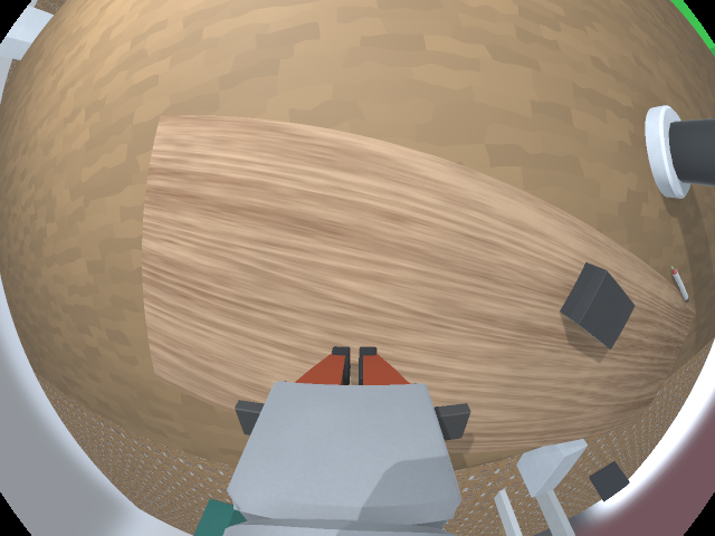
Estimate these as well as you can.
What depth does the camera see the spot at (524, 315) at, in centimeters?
Roughly 14.9 centimeters.

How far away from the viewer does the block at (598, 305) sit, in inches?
Roughly 4.8 inches.

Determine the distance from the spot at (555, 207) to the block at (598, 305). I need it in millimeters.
Roughly 74 millimeters.

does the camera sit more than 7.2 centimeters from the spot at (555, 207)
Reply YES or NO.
YES.

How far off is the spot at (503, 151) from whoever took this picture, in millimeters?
Roughly 125 millimeters.

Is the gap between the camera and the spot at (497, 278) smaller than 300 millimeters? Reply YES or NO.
YES.

